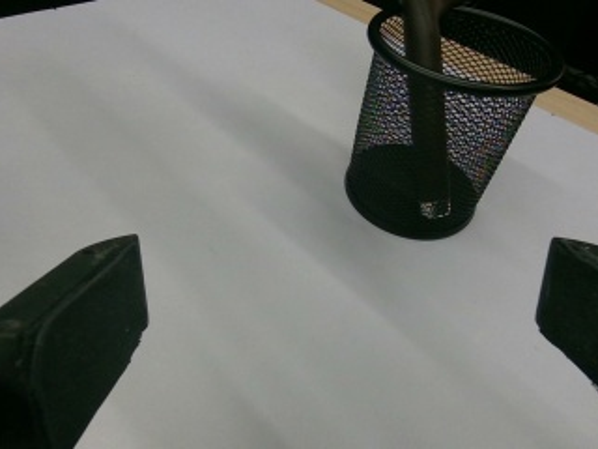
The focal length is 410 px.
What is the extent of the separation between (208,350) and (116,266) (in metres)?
0.118

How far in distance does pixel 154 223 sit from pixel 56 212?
55mm

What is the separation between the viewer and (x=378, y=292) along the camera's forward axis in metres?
0.208

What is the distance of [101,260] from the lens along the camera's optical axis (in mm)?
73

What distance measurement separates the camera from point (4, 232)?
0.708ft

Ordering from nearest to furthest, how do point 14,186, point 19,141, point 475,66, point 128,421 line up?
point 128,421, point 475,66, point 14,186, point 19,141

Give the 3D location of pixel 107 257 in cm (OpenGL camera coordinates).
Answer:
(-3.5, -0.6, -7.5)

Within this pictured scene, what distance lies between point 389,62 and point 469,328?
131 mm

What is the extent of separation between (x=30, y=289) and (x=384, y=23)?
0.645 feet

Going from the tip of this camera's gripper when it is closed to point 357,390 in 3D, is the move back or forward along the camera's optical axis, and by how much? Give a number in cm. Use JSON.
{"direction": "forward", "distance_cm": 6.2}

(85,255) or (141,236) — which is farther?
(141,236)

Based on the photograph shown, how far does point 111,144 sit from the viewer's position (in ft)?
0.883

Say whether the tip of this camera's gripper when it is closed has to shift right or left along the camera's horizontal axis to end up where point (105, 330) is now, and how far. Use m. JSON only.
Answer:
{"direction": "left", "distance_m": 0.043}

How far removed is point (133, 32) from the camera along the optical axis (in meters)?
0.376

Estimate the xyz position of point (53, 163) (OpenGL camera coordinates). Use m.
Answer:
(-0.153, 0.038, -0.253)

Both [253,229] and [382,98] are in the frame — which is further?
[253,229]

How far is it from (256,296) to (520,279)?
0.143 metres

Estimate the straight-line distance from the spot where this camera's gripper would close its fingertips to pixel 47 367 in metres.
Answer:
0.073

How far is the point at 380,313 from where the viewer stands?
200 mm

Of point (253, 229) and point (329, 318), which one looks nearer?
point (329, 318)

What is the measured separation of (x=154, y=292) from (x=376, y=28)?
0.165 metres

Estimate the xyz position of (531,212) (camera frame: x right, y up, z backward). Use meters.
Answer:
(0.148, 0.008, -0.256)

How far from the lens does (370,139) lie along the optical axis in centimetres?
21.3

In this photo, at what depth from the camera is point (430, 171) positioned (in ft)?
0.661

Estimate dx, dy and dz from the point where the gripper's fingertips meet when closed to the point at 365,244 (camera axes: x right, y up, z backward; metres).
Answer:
(0.027, -0.005, -0.116)

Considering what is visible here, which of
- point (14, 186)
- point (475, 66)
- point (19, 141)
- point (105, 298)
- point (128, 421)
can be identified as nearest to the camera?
point (105, 298)

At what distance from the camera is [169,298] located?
197 mm
